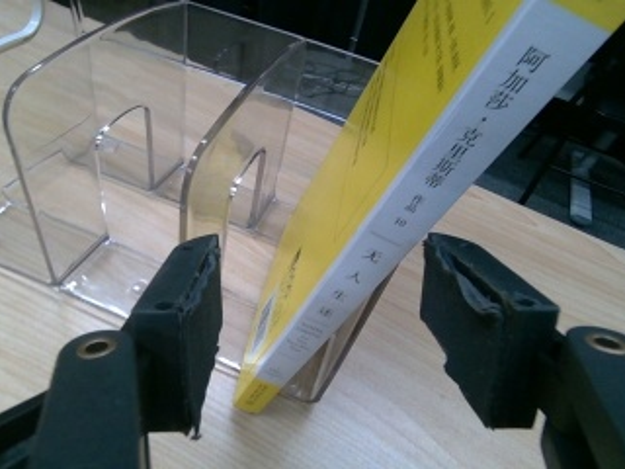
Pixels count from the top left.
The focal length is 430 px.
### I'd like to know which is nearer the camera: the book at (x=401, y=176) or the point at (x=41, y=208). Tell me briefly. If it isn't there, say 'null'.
The book at (x=401, y=176) is nearer.

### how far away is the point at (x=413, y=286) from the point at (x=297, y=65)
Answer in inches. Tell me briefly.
roughly 6.5 inches

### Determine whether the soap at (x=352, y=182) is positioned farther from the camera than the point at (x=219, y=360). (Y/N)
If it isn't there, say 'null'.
null

